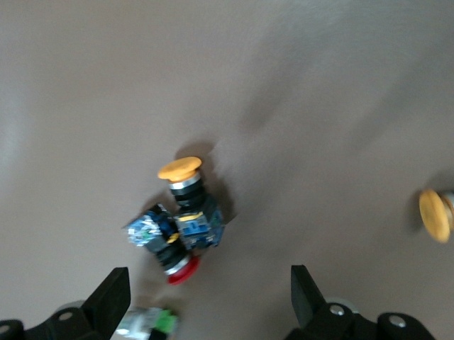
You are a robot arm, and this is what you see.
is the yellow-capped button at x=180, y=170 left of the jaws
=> Yes
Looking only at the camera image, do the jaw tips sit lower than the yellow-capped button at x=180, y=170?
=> Yes
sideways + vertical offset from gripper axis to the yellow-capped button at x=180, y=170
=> Left by 2.8 centimeters; up by 5.3 centimeters
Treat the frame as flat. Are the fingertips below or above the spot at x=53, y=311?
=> Above
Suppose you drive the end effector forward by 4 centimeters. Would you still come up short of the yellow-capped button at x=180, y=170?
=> Yes
